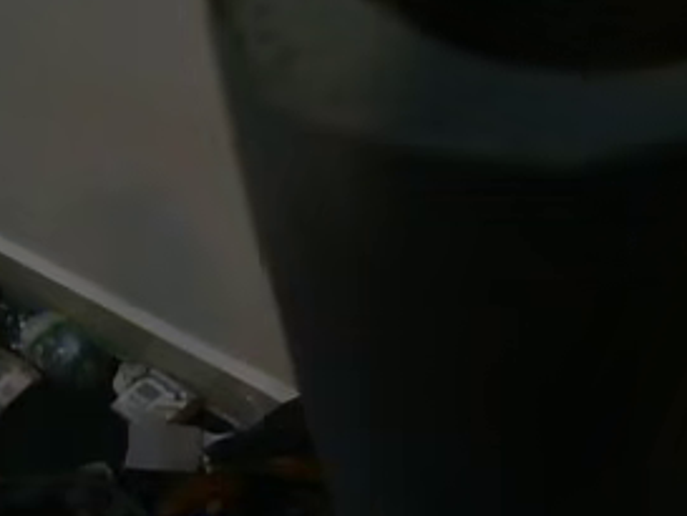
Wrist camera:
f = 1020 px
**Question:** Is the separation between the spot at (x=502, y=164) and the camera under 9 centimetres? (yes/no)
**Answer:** yes

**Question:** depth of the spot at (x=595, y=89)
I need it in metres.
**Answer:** Depth: 0.046 metres.

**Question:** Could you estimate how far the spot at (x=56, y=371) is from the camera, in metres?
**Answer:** It's 0.685 metres away.

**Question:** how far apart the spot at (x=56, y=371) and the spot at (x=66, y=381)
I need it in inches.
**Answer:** roughly 0.4 inches

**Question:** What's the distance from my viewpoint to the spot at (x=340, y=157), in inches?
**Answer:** About 1.8 inches from the camera.

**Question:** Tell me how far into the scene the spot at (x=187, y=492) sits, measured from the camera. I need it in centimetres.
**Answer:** Estimated at 58.3 centimetres.

